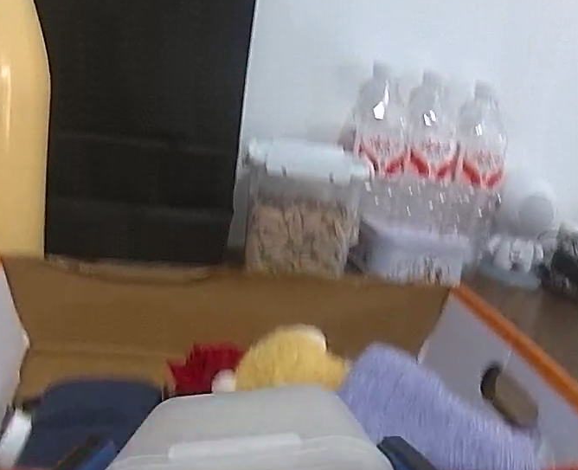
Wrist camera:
The distance from the camera to the spot at pixel (242, 230) comes out to 66.5 cm.
The distance from the camera to the spot at pixel (547, 170) comes out to 78.9 cm.
The distance from the camera to the spot at pixel (189, 15) comes out to 55.4 cm.
The distance from the camera to the spot at pixel (356, 153) comes out to 69.0 cm.
